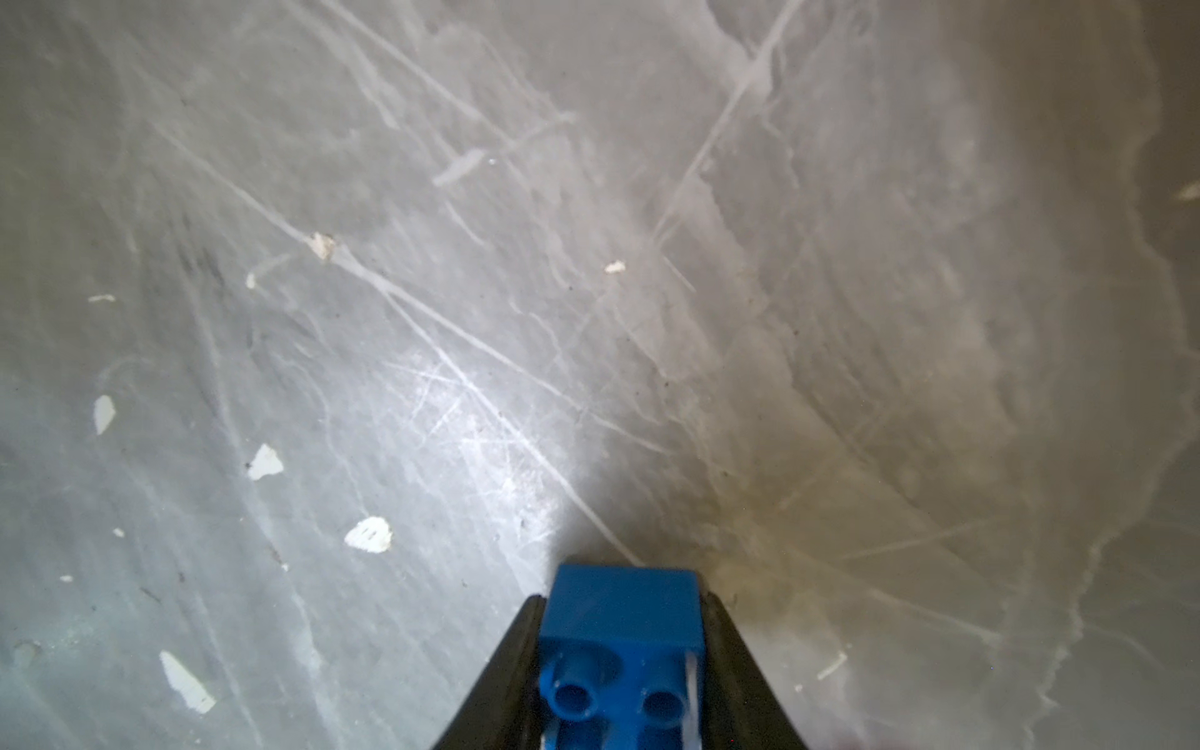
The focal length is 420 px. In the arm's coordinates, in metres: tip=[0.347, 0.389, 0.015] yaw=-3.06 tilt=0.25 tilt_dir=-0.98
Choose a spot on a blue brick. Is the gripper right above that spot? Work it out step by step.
Blue brick: pixel (622, 622)
Going straight down, the gripper lands at: (614, 616)
Error right in the picture ≈ 0.003 m
Error up in the picture ≈ 0.010 m
Picture right, in the arm's axes = (cos(yaw), sin(yaw)) = (cos(-3.06), sin(-3.06)) = (-0.997, -0.082)
Picture up, in the arm's axes = (-sin(yaw), cos(yaw)) = (0.082, -0.997)
Move = error right × picture right + error up × picture up = 0.003 × (-0.997, -0.082) + 0.010 × (0.082, -0.997) = (-0.002, -0.010) m
Target = tip + move = (0.347, 0.389) + (-0.002, -0.010) = (0.345, 0.379) m
Length of the move = √((-0.002)² + (-0.010)²) = 0.010 m
Lined up (within 0.02 m)? 0.010 < 0.02, so yes
